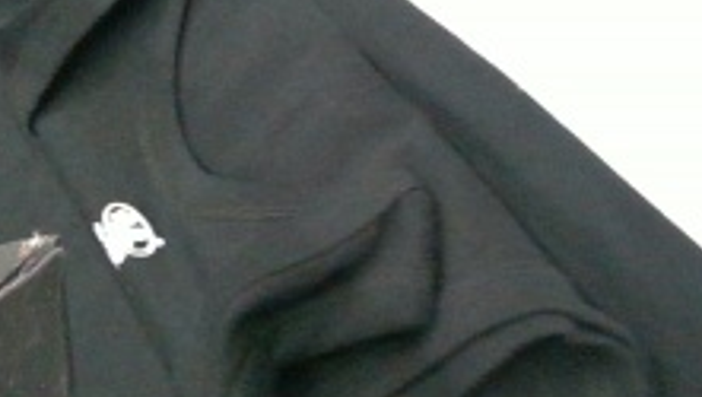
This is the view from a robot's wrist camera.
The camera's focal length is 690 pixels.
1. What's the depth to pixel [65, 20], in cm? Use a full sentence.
The camera is separated from pixel [65, 20] by 23.6 cm.
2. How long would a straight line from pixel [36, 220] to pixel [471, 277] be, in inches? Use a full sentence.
From pixel [36, 220] to pixel [471, 277] it is 6.3 in.
